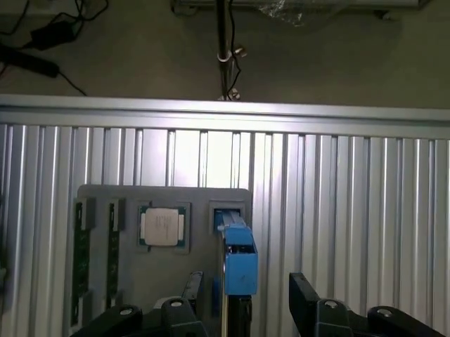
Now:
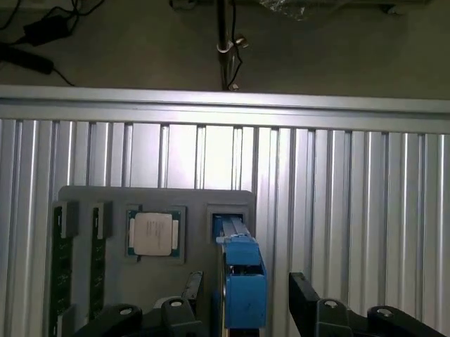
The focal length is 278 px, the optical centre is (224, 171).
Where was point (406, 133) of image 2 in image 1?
[385, 138]
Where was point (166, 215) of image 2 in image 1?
[173, 211]
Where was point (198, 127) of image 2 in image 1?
[201, 132]
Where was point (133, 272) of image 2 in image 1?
[144, 260]
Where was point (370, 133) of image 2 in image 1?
[354, 137]
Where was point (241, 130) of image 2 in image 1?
[239, 135]
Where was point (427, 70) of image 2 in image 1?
[420, 74]
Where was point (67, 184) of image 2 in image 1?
[85, 183]
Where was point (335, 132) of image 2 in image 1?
[322, 137]
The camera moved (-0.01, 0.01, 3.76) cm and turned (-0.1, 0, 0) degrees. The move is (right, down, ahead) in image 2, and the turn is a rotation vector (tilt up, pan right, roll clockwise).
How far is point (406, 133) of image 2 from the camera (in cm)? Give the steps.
In image 1: (385, 138)
Lens distortion: small
Corrected for the turn = (385, 138) rotated by (0.1, 0, 0) degrees = (385, 138)
Disparity in x = 385 − 406 = -21 px
Pixels from centre = 385 − 224 = 161 px
Depth = (focal length × move right − pixels from centre × move ahead) / disparity = (278 × (-0.01) − 161 × 3.76) / (-21) = (-2.78 − 605.36) / (-21) = -608.14 / (-21) = 29.0 cm
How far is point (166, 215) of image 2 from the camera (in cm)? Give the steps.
In image 1: (173, 211)
Lens distortion: small
Corrected for the turn = (173, 211) rotated by (0.1, 0, 0) degrees = (173, 211)
Disparity in x = 173 − 166 = 7 px, too small to triangulate
Depth by eye ≈ 27.1 cm
